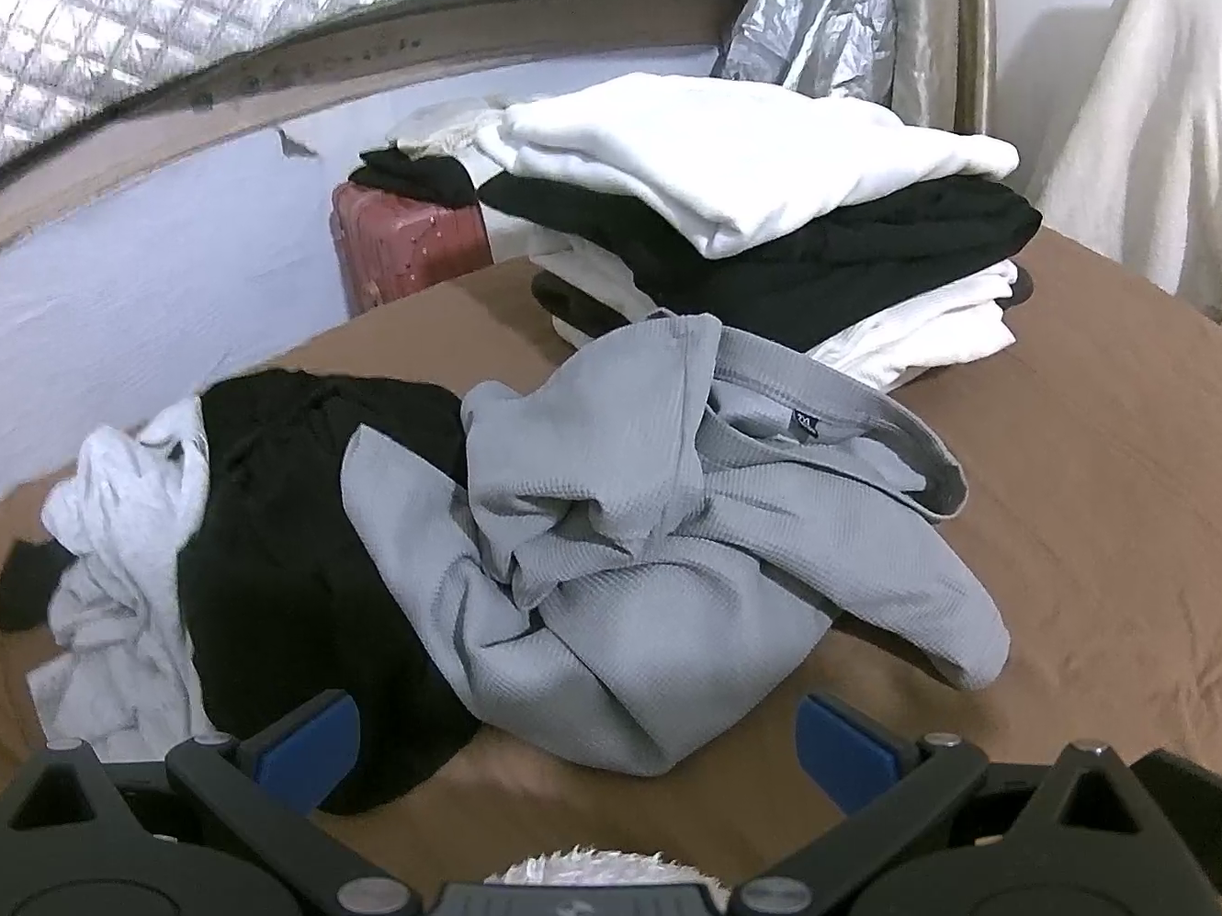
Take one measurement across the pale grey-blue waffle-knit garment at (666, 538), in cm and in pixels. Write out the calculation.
Real span ≈ 21.5 cm
Opposite edges: (611, 334), (719, 732)
Apparent span = √((719 − 611)² + (732 − 334)²) = 412 px
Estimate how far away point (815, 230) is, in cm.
34.2
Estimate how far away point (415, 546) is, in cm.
36.9
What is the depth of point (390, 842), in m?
0.30
